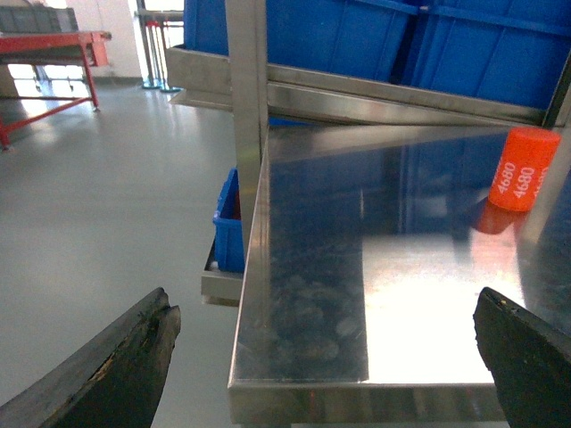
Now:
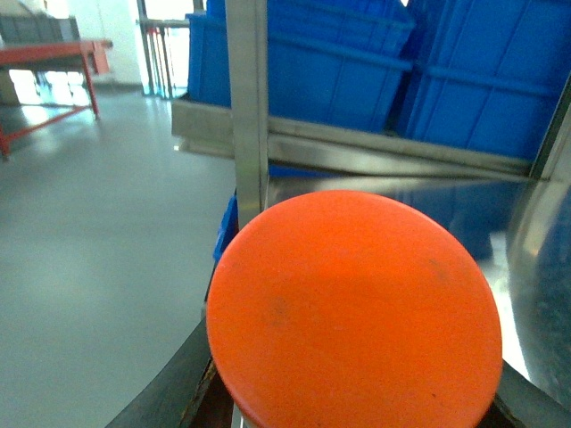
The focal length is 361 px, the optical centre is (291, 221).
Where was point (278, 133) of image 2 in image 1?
[278, 81]
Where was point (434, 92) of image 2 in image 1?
[441, 35]
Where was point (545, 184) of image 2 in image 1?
[560, 130]
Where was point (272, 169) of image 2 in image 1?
[272, 120]
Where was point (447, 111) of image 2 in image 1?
[455, 55]
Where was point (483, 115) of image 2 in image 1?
[493, 60]
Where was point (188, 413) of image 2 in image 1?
on the gripper
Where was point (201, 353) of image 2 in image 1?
on the gripper
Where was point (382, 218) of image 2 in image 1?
moved
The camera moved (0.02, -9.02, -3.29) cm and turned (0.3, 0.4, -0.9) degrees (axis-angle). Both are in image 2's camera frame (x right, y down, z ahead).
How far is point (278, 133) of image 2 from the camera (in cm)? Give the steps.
In image 1: (278, 81)
Lens distortion: small
With the camera's turn undone = (278, 81) rotated by (-0.3, -0.4, 0.9) degrees = (278, 83)
Shift in y = 83 - 133 = -50 px
Pixels from centre = 83 - 221 = -138 px
Depth = (focal length * move down - pixels from centre * move ahead) / shift = (361 * (-9.02) - (-138) * (-3.29)) / (-50) = (-3256.22 - 454.02) / (-50) = -3710.24 / (-50) = 74.2 cm
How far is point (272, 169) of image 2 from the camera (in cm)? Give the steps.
In image 1: (272, 120)
Lens distortion: small
With the camera's turn undone = (272, 120) rotated by (-0.3, -0.4, 0.9) degrees = (271, 122)
Shift in y = 122 - 169 = -47 px
Pixels from centre = 122 - 221 = -99 px
Depth = (focal length * move down - pixels from centre * move ahead) / shift = (361 * (-9.02) - (-99) * (-3.29)) / (-47) = (-3256.22 - 325.71) / (-47) = -3581.93 / (-47) = 76.2 cm
